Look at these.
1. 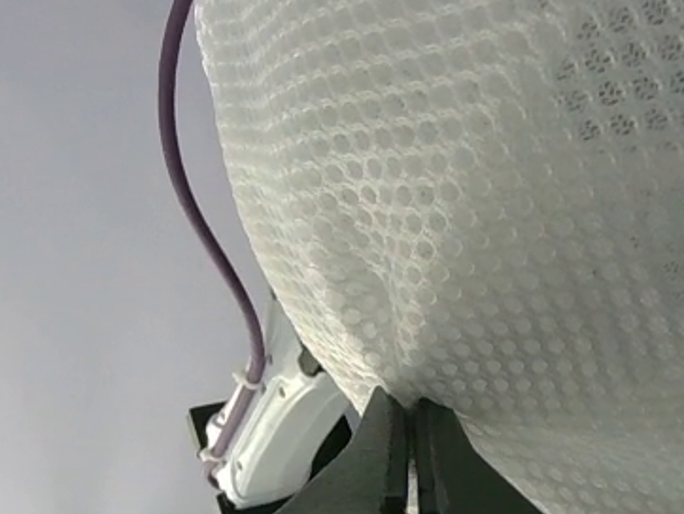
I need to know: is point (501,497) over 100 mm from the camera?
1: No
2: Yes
1
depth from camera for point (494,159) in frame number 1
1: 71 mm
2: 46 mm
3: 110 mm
3
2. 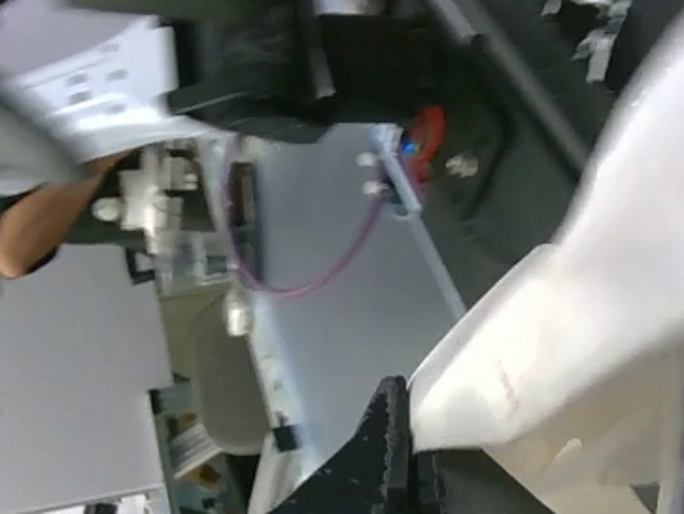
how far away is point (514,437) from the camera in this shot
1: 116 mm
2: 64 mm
1
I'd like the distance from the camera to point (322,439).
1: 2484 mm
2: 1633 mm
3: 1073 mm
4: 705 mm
4
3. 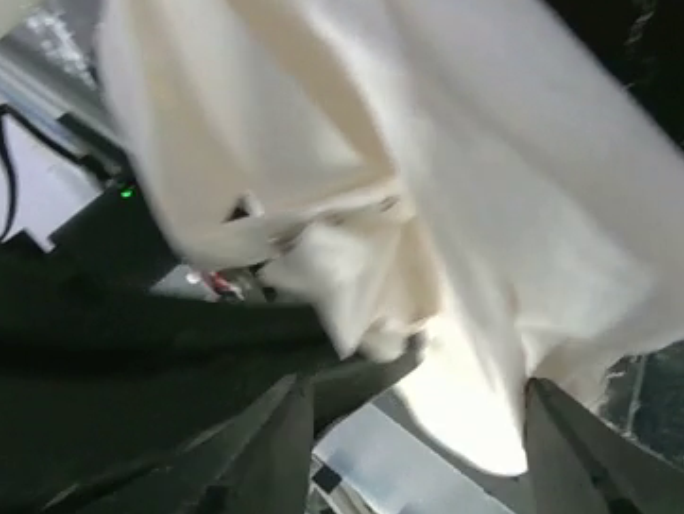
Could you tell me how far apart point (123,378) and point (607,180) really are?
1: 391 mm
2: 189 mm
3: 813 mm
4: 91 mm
4
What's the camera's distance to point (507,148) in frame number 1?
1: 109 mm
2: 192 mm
1
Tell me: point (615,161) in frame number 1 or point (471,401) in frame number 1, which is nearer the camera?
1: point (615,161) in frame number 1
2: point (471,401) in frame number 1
1
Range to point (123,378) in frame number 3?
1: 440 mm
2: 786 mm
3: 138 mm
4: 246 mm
3
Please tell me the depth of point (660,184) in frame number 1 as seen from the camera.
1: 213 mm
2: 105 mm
2
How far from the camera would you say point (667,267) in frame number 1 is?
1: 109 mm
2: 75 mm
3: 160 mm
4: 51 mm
1
